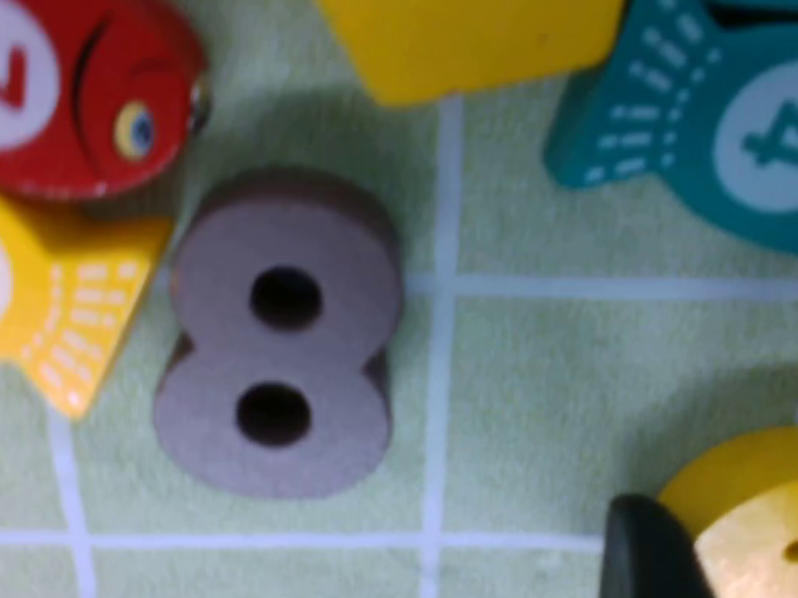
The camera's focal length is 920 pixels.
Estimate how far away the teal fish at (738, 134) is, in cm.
8.8
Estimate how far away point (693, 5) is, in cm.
8.6
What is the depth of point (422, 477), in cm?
12.1
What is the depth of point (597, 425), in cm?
11.8
